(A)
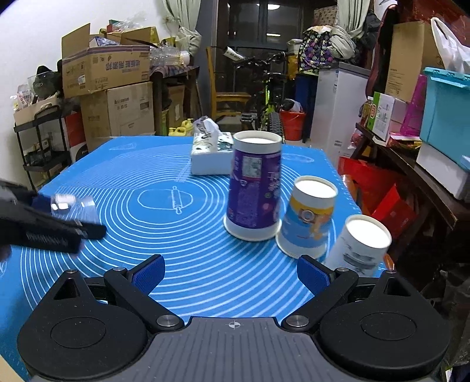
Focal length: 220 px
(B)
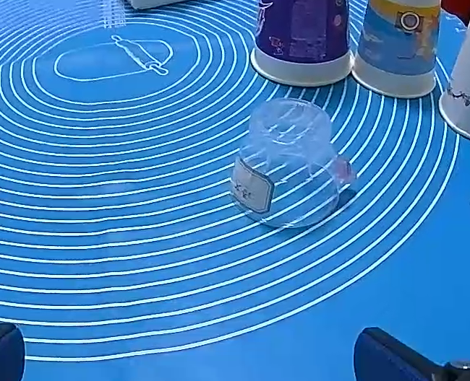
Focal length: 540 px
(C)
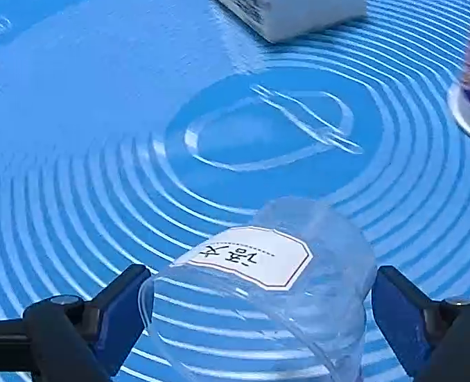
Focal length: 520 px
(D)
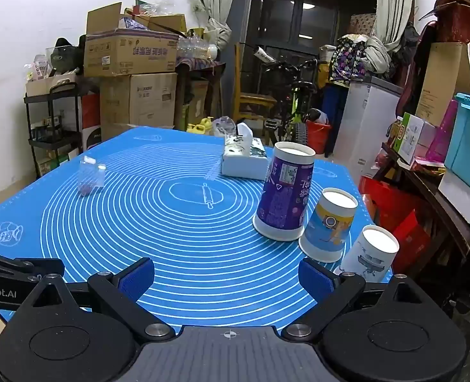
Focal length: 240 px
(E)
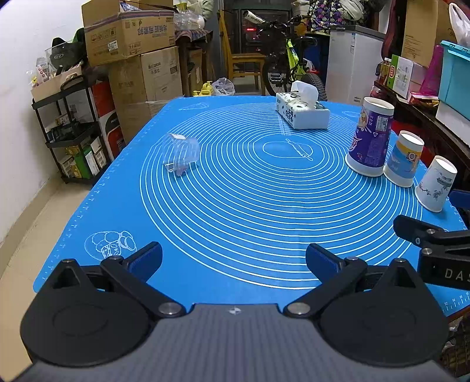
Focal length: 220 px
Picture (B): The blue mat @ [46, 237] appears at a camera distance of 28.3 centimeters.
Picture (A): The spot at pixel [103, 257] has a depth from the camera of 23.8 centimeters.
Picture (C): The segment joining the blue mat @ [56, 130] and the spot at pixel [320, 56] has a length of 18.7 centimeters.
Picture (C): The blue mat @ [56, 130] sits 32.5 centimeters from the camera.
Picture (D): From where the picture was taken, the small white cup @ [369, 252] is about 22.1 centimeters away.
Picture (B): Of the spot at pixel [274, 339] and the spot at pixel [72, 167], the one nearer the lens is the spot at pixel [274, 339].
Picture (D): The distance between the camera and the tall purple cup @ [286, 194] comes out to 30.5 centimeters.
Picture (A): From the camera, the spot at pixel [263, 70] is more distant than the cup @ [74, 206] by 117.0 centimeters.
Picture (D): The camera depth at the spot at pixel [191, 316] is 20.9 centimeters.
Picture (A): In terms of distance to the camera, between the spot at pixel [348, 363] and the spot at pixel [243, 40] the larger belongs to the spot at pixel [243, 40].
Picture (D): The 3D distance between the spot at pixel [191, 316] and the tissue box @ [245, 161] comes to 32.6 centimeters.
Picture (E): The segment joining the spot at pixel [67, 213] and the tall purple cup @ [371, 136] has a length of 128.7 centimeters.
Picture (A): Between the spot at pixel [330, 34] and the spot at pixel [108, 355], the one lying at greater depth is the spot at pixel [330, 34].
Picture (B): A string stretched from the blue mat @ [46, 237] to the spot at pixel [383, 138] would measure 22.2 centimeters.
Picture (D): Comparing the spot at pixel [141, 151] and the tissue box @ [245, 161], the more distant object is the spot at pixel [141, 151].
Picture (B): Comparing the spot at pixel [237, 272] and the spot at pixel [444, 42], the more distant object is the spot at pixel [444, 42].
